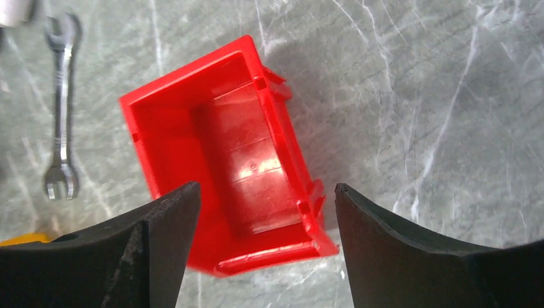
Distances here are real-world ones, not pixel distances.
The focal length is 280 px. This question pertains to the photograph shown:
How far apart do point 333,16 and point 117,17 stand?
0.236 meters

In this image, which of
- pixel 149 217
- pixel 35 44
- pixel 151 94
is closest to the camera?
pixel 149 217

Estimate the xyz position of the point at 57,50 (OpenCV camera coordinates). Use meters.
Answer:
(-0.262, -0.122, 0.328)

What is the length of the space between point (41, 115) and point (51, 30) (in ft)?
0.344

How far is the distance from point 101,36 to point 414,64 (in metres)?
0.329

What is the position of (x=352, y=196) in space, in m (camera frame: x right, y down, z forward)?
(0.032, 0.019, 0.119)

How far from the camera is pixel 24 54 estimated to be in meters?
0.347

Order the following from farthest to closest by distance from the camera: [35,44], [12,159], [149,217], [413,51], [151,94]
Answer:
[12,159] → [35,44] → [413,51] → [151,94] → [149,217]

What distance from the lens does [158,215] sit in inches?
3.83

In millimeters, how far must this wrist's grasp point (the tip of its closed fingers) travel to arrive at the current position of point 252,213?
136

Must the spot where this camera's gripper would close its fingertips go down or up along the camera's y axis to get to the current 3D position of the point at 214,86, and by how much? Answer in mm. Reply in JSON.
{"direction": "up", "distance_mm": 75}

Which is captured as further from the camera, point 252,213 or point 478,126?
point 252,213

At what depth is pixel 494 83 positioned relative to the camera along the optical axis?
217mm

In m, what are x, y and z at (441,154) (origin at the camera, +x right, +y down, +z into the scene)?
(0.138, 0.002, 0.232)

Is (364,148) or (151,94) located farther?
(364,148)

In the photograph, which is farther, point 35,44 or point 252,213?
point 35,44

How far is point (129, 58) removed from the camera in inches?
12.02

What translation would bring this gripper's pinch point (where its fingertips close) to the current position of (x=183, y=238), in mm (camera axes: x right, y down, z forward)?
(-35, 19, -27)

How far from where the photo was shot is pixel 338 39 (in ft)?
0.803

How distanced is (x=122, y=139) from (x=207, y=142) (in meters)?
0.121

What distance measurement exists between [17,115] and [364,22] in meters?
0.438

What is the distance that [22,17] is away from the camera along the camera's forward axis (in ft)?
1.072

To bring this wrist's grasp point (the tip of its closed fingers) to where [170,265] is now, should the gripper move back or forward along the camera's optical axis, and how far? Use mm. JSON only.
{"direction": "back", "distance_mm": 42}

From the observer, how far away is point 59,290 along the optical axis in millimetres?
56

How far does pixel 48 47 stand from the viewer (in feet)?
1.100

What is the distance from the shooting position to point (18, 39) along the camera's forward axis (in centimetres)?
34.7

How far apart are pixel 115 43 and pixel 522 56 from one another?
384 millimetres
